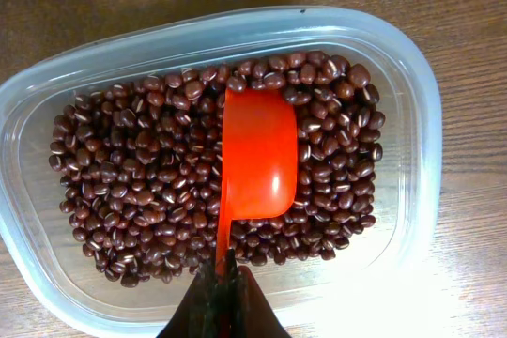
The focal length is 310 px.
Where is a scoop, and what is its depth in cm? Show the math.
Location: (258, 120)
Edges: (221, 182), (294, 186)
Span in the image = sqrt((294 - 221)**2 + (186 - 182)**2) = 73 px
Physical span ~ 2.9 cm
Depth = focal length * physical span / span in the image = 310 * 2.9 / 73 = 12.3 cm
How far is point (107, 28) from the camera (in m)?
0.158
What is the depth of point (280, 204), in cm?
12.4
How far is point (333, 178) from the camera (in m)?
0.128
